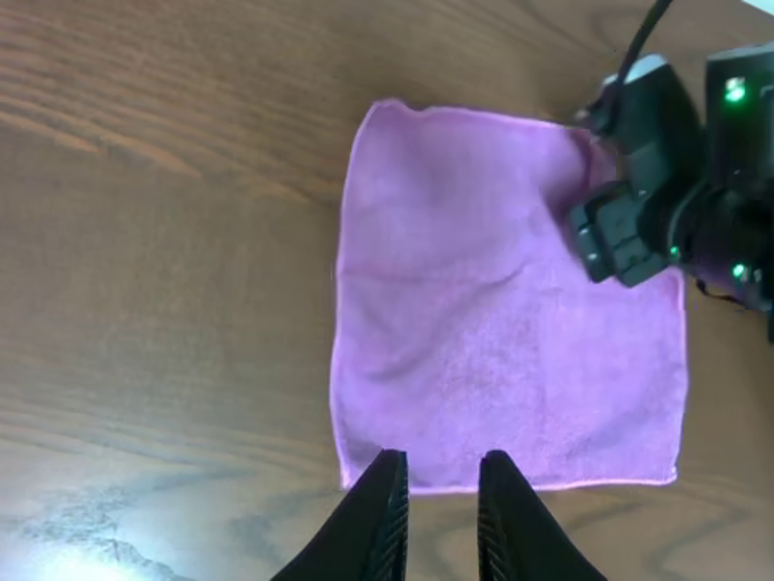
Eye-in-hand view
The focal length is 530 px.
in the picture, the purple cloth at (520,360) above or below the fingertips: above
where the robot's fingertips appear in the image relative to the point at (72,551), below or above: above
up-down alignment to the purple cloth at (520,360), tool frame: down: 15.4cm
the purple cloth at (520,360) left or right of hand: right
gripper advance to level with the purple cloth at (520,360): 26.9cm
